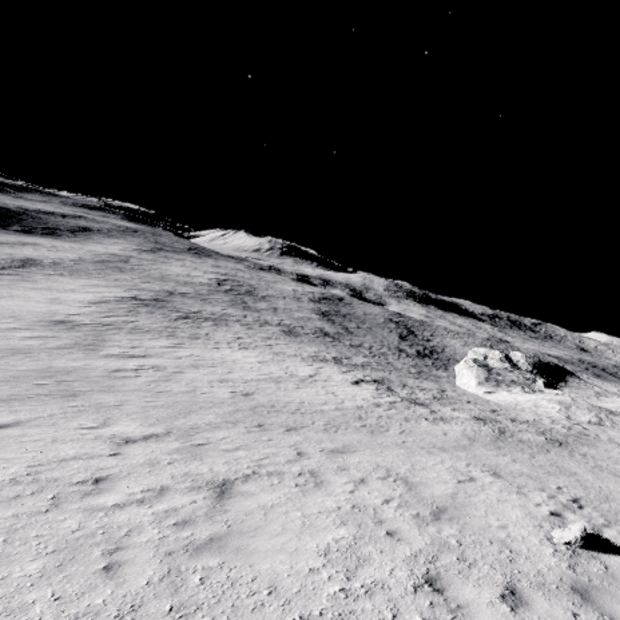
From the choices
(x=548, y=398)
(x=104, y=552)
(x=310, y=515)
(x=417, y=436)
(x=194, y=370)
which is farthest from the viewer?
(x=548, y=398)

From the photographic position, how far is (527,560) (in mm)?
6801

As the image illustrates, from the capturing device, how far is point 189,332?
3970cm

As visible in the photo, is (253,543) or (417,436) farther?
(417,436)

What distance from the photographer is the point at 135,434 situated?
11129 mm

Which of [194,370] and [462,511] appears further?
[194,370]

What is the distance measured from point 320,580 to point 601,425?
105 ft

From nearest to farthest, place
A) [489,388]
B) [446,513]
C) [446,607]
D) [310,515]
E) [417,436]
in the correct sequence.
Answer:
[446,607], [310,515], [446,513], [417,436], [489,388]

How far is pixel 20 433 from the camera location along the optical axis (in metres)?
10.3

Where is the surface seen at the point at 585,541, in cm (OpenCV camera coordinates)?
(488, 408, 735)

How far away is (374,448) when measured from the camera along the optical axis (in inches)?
490

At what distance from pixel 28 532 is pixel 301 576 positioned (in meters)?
3.73

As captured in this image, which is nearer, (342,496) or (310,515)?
(310,515)

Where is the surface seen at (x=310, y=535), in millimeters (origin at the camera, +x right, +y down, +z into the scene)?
(59, 3526, 7036)

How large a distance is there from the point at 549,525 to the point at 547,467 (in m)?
5.17

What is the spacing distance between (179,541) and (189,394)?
10.3m

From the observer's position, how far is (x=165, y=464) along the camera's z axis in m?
9.44

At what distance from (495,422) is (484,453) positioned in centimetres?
764

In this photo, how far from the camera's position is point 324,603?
5.39 metres

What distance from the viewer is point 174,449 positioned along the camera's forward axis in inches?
409

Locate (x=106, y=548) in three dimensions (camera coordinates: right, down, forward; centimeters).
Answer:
(-263, 312, 621)

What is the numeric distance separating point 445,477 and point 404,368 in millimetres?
37961

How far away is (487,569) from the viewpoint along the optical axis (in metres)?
6.43
